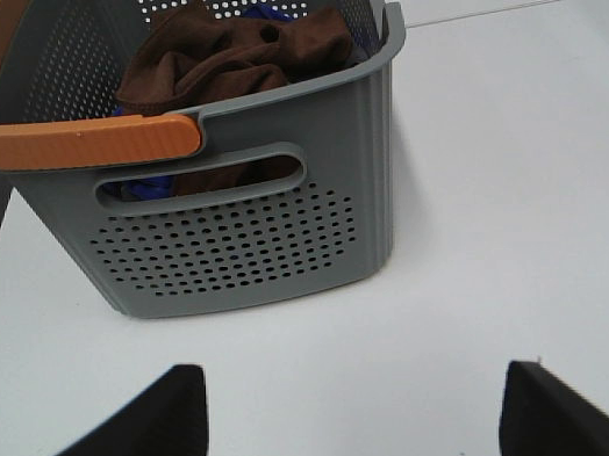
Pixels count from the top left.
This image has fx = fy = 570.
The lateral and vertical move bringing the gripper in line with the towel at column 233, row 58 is 8 cm to the left and 6 cm up.
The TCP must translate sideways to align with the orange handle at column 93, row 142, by 13 cm to the left.
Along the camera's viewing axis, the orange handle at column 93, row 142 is 29 cm out.
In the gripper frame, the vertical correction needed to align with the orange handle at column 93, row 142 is 2 cm up.
